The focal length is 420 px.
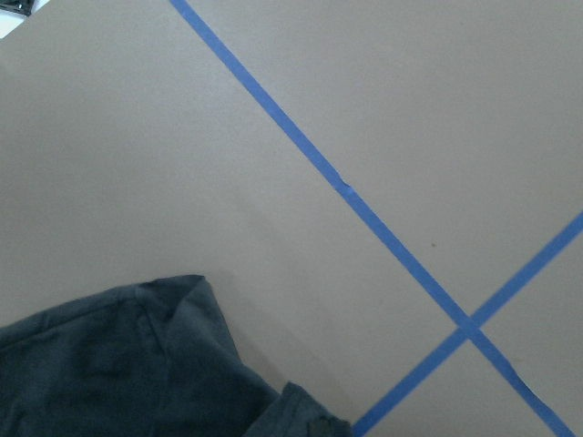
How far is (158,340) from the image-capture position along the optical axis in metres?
0.29

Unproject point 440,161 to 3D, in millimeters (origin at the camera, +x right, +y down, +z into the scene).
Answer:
(108, -41, 309)

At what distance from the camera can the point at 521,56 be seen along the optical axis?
1.041ft

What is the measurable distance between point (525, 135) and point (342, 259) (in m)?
0.16

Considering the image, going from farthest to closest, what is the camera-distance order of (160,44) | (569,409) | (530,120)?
(160,44) → (530,120) → (569,409)

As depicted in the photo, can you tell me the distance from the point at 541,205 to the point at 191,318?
10.21 inches

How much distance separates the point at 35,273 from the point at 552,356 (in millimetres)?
372

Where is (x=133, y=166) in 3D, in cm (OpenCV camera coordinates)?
(-12.0, -3.9, 31.8)

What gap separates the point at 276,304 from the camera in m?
0.30

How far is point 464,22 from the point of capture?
1.060ft

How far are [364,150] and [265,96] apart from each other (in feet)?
0.28

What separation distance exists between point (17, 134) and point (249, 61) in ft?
0.62

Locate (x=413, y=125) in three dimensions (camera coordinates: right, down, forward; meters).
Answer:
(0.090, -0.069, 0.314)

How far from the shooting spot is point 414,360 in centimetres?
29.0

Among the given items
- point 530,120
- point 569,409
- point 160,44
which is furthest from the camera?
point 160,44

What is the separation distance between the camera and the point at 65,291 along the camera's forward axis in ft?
1.00

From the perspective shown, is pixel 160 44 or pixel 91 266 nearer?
pixel 91 266

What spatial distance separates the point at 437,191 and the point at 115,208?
238mm

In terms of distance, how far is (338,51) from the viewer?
0.32 meters

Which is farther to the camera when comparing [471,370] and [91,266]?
[91,266]

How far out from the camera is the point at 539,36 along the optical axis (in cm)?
31.9

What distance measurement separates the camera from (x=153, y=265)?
1.006 ft
